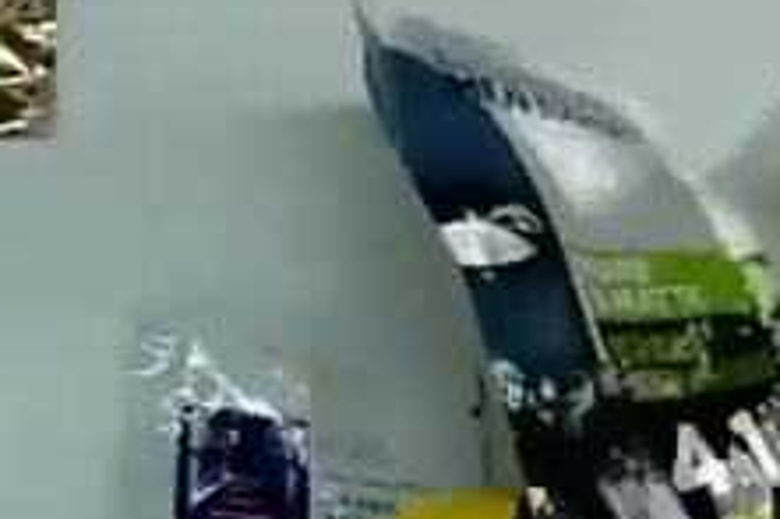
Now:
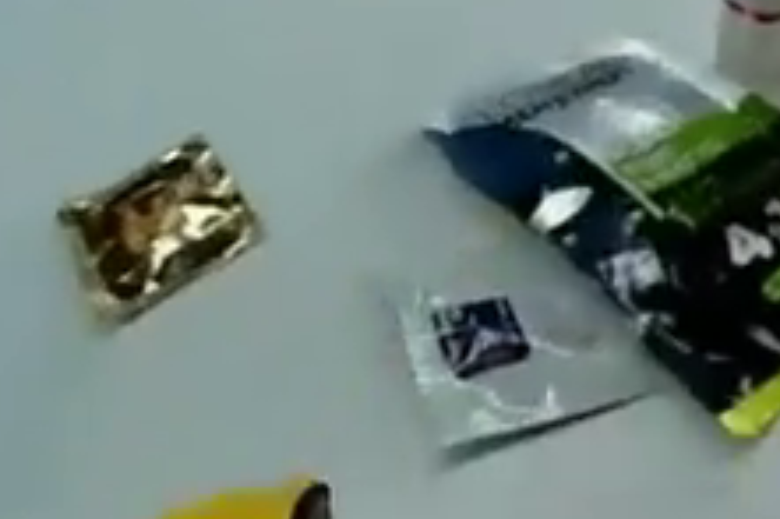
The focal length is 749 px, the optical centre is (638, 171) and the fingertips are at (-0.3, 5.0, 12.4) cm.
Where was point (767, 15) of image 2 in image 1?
out of view
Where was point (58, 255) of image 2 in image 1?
out of view
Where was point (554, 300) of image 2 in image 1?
[387, 432]
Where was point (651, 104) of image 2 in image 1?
[637, 186]
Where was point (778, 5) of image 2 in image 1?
out of view
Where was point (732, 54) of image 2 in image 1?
[755, 163]
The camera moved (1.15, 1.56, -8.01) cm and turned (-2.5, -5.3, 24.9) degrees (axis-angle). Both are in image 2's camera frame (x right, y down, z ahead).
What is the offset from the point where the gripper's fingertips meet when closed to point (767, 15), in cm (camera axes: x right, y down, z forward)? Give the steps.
Same point in image 1: out of view, so can't triangulate
Estimated depth ≈ 28.0 cm
Right of the camera = (x - centre x) · depth / focal length = (767 - 638) · 28.0 / 749 = 4.8 cm
Down from the camera = (y - centre y) · depth / focal length = (15 - 171) · 28.0 / 749 = -5.8 cm
From the fingertips = (right, down, depth) - fingertips = (4.8, -5.8, 28.0) - (-0.3, 5.0, 12.4) = (5.1, -10.8, 15.6) cm
Between the fingers? no
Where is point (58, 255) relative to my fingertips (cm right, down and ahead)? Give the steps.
Same point in image 1: out of view, so can't triangulate
Estimated depth ≈ 19.1 cm
Right of the camera ≈ -19.2 cm
Down from the camera ≈ 2.8 cm
From the fingertips = (right, down, depth) - fingertips = (-19.2, 2.8, 19.1) - (-0.3, 5.0, 12.4) = (-18.9, -2.2, 6.7) cm
Between the fingers? no
